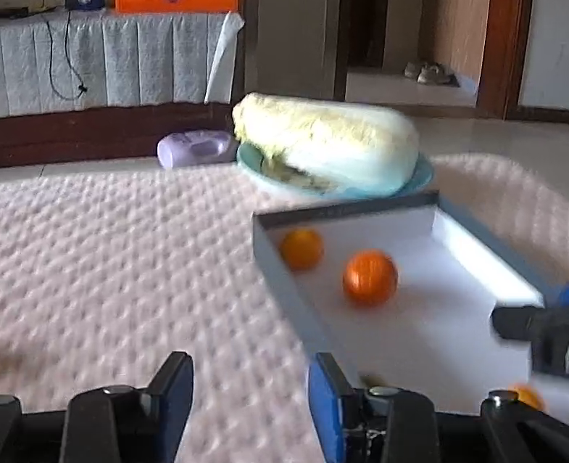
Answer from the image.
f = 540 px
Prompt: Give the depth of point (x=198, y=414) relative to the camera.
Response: Looks like 11.3 in.

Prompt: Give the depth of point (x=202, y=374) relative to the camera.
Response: Looks like 12.5 in.

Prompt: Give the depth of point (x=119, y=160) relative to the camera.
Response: Looks like 70.6 in.

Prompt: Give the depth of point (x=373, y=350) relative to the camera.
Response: Looks like 13.4 in.

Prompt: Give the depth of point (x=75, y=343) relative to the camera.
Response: Looks like 13.0 in.

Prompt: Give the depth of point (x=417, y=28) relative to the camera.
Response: Looks like 138.4 in.

